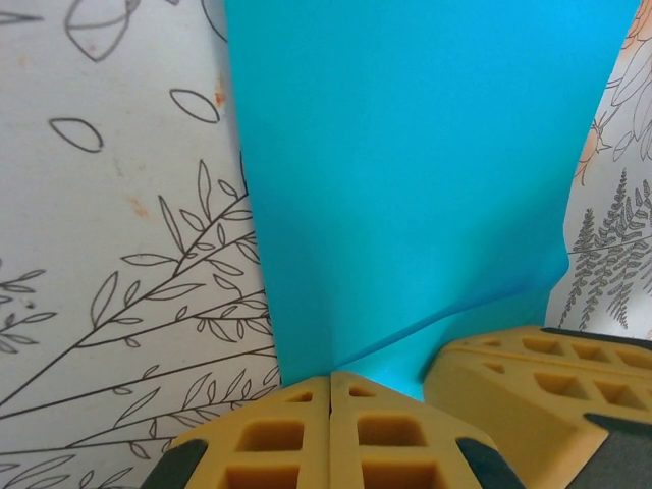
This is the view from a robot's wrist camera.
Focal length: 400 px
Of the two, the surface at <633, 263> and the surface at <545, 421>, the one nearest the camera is the surface at <545, 421>.
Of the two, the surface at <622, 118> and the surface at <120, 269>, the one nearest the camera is the surface at <120, 269>.
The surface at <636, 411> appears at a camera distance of 8.4 cm.
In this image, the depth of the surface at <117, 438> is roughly 7.0 cm.
